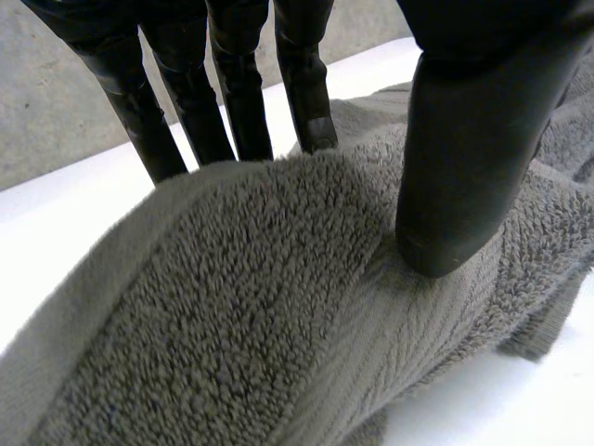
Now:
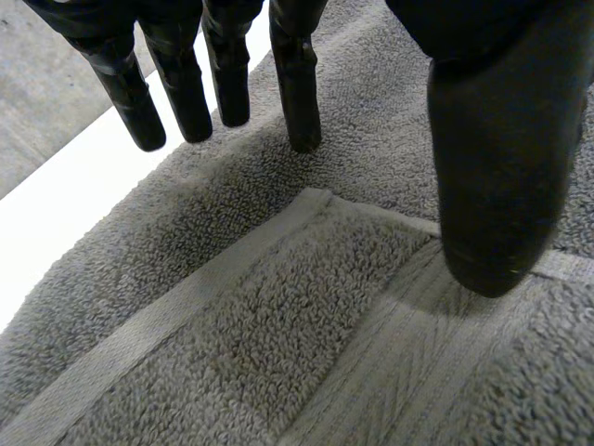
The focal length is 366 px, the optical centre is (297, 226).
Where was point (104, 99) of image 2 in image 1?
hidden
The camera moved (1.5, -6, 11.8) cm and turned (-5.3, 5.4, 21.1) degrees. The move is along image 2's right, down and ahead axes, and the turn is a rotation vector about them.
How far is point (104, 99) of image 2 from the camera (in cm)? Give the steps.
Same point in image 1: hidden, so can't triangulate
Depth ≈ 57.0 cm
